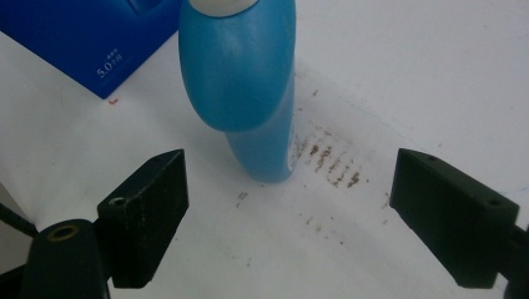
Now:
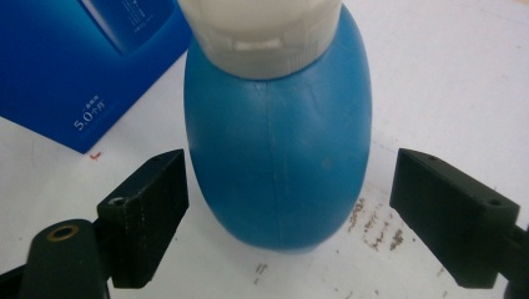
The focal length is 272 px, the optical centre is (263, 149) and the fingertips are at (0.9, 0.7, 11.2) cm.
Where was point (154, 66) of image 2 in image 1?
[164, 27]
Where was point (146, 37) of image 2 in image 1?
[158, 2]
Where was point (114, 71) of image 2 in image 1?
[130, 28]
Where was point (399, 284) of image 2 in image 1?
[351, 213]
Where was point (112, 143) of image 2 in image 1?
[128, 92]
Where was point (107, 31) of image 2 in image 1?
out of view
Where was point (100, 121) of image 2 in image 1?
[118, 71]
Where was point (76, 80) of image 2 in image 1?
[100, 33]
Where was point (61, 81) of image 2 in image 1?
[88, 33]
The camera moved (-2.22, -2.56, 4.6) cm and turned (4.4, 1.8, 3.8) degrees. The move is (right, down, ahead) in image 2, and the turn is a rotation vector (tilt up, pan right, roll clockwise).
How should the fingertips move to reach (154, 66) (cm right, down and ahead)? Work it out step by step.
Same point in image 1: (164, 27)
Lens distortion: small
With the camera's turn undone = (164, 27) rotated by (-4.4, -1.8, -3.8) degrees = (150, 57)
Parallax in y = 57 - 66 = -9 px, too small to triangulate
Depth by eye ≈ 26.6 cm
Right of the camera = (x - centre x) * depth / focal length = (154 - 263) * 26.6 / 272 = -10.7 cm
Down from the camera = (y - centre y) * depth / focal length = (66 - 149) * 26.6 / 272 = -8.1 cm
Offset = (right, down, depth) - fingertips = (-10.7, -8.1, 26.6) - (0.9, 0.7, 11.2) = (-11.6, -8.8, 15.4) cm
Would the fingertips close on that exact spot? no
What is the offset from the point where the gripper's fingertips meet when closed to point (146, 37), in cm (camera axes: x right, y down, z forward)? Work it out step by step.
Same point in image 1: (158, 2)
Lens distortion: small
With the camera's turn undone = (158, 2) rotated by (-4.4, -1.8, -3.8) degrees = (143, 34)
Parallax in x = 143 - 146 = -3 px, too small to triangulate
Depth by eye ≈ 24.1 cm
Right of the camera ≈ -10.5 cm
Down from the camera ≈ -10.0 cm
Offset = (right, down, depth) - fingertips = (-10.5, -10.0, 24.1) - (0.9, 0.7, 11.2) = (-11.4, -10.7, 12.9) cm
Would the fingertips close on that exact spot? no
